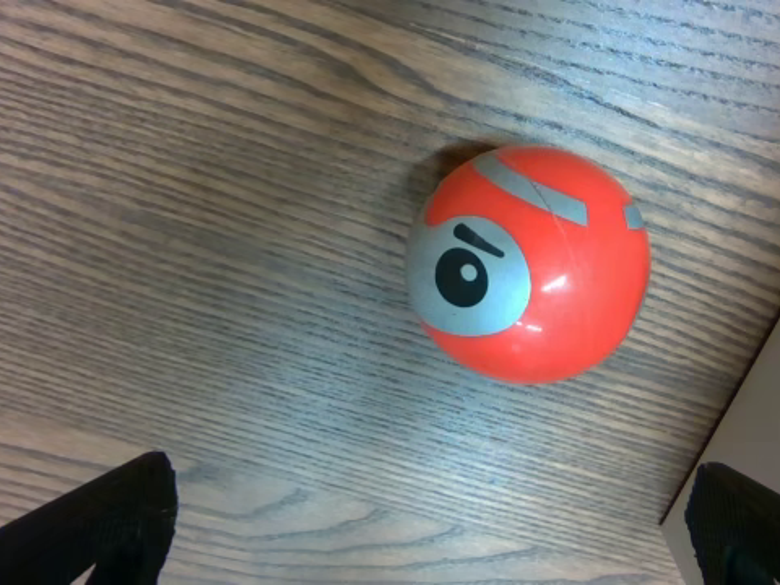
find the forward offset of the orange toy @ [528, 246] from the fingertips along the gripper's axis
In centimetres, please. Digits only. 2.9
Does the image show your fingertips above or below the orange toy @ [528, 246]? below
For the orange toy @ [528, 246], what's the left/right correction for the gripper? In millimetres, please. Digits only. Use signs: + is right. 19
